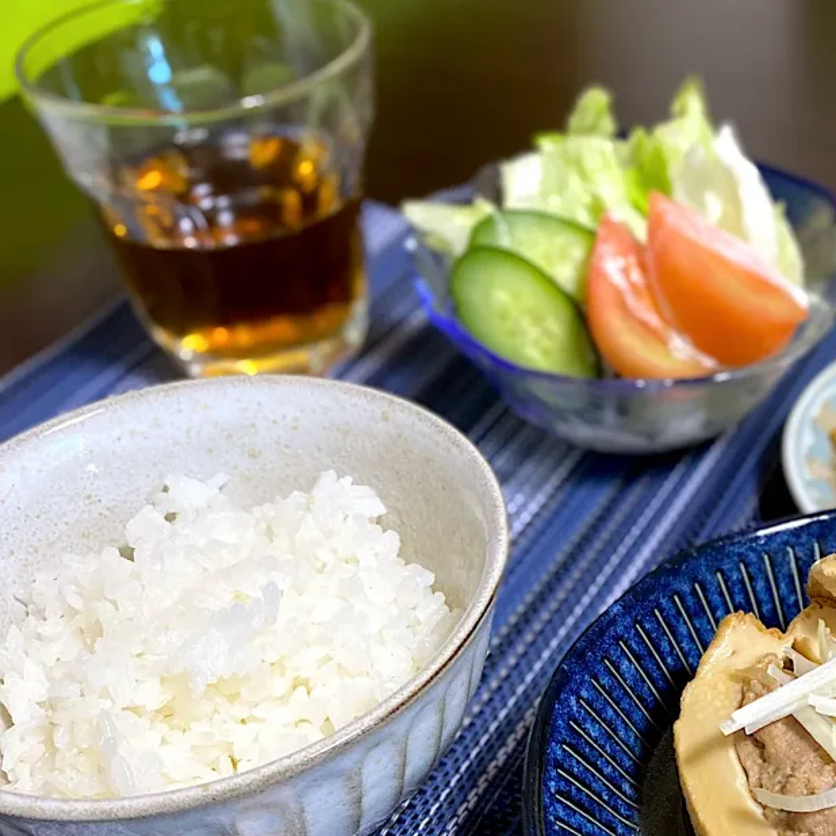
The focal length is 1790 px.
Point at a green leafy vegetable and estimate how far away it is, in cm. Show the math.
Location: (647, 168)
Endpoints: (506, 163), (779, 206)
Size in pixels = sqrt((779 - 506)^2 + (206 - 163)^2) = 276 px
Actual size: about 8.3 cm
Depth = focal length * actual size / size in pixels = 1790 * 8.3 / 276 = 53.8 cm
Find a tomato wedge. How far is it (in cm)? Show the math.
Location: (718, 287)
Endpoints: (649, 194), (779, 349)
Size in pixels = sqrt((779 - 649)^2 + (349 - 194)^2) = 202 px
Actual size: about 5.5 cm
Depth = focal length * actual size / size in pixels = 1790 * 5.5 / 202 = 48.7 cm
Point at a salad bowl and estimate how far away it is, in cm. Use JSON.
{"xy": [658, 401], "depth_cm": 46.8}
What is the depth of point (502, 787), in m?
0.41
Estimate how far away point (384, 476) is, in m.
0.41
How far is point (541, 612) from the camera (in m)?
0.46
